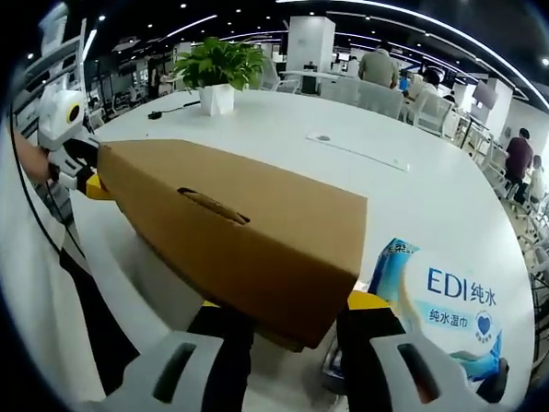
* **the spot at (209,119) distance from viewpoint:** 660 mm
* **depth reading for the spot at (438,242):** 243 mm
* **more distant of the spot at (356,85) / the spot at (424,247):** The spot at (356,85)
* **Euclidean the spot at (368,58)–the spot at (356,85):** 1527 mm
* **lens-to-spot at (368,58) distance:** 1741 mm
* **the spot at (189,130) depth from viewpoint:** 584 mm
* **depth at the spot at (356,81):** 969 mm
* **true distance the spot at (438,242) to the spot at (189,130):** 744 mm
